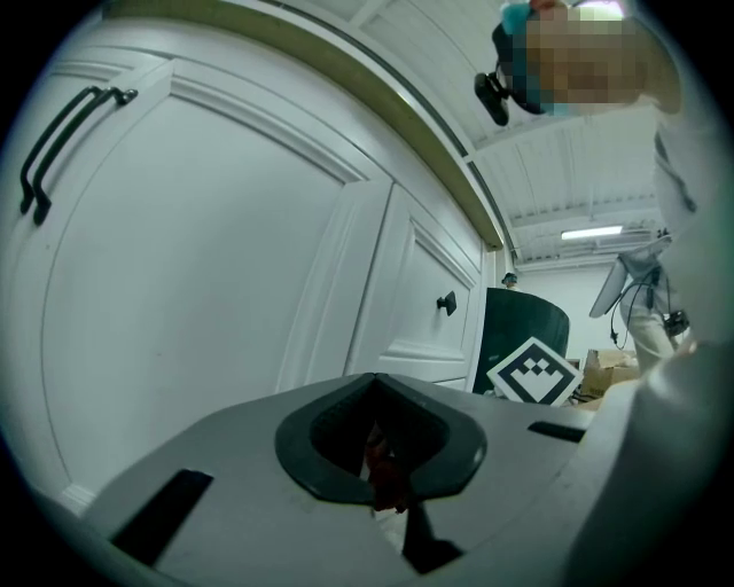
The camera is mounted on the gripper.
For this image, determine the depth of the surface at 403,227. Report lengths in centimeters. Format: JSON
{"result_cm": 18.4}
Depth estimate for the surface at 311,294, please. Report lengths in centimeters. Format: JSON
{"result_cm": 12.4}
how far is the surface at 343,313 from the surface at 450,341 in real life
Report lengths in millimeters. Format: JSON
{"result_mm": 210}
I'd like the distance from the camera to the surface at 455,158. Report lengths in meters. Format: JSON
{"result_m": 0.217}
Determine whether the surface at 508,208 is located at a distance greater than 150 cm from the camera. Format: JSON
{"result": true}
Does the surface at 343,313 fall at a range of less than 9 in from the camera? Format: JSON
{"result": true}
